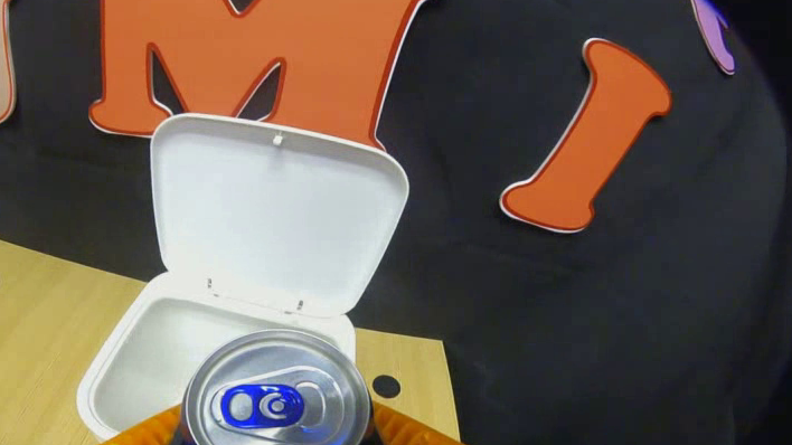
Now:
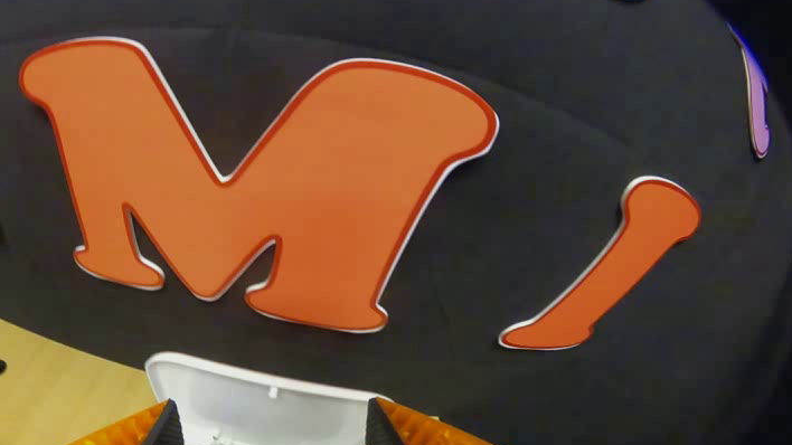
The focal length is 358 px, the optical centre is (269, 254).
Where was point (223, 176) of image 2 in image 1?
[238, 10]
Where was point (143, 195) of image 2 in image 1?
[167, 34]
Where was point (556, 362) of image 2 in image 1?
[561, 262]
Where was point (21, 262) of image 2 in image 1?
[28, 150]
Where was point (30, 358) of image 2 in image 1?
[24, 273]
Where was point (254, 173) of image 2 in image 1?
[263, 7]
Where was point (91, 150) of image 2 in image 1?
[130, 3]
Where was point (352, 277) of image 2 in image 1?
[351, 99]
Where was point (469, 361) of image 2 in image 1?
[471, 239]
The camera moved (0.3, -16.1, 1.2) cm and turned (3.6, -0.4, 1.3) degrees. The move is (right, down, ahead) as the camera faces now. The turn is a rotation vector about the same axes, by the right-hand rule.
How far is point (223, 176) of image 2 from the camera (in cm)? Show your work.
Match in image 1: (238, 10)
Lens distortion: too large to triangulate
Estimated depth ≈ 25.2 cm
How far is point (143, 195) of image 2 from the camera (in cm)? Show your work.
Match in image 1: (167, 34)
Lens distortion: too large to triangulate
Estimated depth ≈ 27.1 cm
